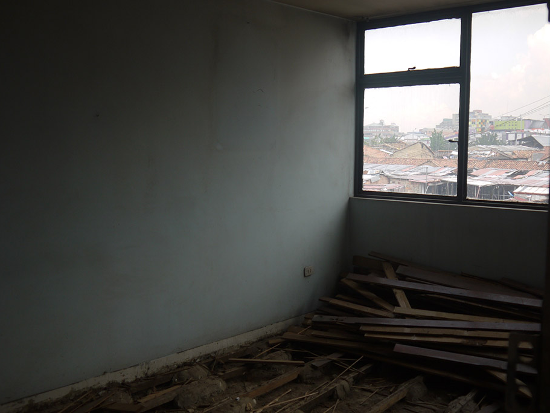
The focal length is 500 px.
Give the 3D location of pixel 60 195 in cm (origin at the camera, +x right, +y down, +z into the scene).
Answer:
(-144, -7, 339)

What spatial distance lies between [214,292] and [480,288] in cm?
237

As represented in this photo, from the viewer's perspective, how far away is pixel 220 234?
4.39 m

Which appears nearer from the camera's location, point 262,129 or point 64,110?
point 64,110

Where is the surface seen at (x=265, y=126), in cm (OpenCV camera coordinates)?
(-9, -74, 467)

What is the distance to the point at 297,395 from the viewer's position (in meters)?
3.81

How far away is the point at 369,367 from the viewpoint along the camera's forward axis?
4.19 m

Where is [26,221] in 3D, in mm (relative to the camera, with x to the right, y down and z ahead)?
(-1604, 98, 3251)

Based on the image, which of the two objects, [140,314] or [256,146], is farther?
[256,146]

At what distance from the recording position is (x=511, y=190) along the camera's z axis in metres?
4.71

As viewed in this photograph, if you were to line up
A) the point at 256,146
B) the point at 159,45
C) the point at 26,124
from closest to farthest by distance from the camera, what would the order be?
1. the point at 26,124
2. the point at 159,45
3. the point at 256,146

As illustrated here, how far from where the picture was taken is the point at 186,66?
4010 millimetres

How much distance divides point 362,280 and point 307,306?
26.3 inches

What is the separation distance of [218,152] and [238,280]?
1174mm

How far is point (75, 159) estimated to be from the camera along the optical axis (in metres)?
3.44

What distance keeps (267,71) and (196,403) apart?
2.88 m

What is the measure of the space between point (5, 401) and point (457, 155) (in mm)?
4321

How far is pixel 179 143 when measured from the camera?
13.2ft

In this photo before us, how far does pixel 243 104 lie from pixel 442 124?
6.72ft

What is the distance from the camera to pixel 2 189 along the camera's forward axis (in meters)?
3.14

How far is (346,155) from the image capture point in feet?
18.2

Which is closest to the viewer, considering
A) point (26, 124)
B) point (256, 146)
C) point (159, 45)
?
point (26, 124)
